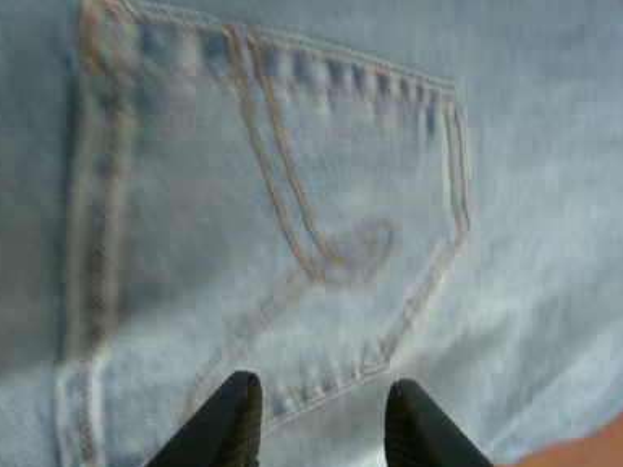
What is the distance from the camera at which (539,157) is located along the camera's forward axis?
0.739 feet

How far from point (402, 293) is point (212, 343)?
7.9 cm

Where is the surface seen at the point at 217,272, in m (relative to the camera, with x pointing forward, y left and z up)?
(0.159, 0.028, -0.012)

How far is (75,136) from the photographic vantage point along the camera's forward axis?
0.408 feet

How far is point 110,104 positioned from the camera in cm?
12.5

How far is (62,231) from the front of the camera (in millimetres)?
132

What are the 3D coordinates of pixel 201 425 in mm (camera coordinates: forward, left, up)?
(73, 15, -26)

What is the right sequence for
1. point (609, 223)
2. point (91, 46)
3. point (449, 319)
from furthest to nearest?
point (609, 223), point (449, 319), point (91, 46)

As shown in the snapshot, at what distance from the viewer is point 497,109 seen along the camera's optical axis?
0.20 metres

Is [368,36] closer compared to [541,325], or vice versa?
[368,36]

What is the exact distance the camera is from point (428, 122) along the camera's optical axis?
18.1 cm

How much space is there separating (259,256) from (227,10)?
0.07 meters

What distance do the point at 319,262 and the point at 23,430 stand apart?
98mm

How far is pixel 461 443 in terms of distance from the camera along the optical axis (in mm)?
67

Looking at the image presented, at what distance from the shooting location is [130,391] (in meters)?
0.16

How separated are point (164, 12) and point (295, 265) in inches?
3.38

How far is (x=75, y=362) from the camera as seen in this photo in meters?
0.15

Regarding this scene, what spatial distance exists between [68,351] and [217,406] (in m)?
0.08

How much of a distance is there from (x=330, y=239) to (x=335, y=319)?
3.3cm

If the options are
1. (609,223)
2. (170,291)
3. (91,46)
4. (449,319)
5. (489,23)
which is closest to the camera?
(91,46)

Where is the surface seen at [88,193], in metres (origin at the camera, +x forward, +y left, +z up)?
(0.131, 0.055, 0.010)

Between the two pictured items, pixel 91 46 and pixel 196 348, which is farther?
pixel 196 348

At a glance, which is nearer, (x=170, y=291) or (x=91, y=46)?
(x=91, y=46)
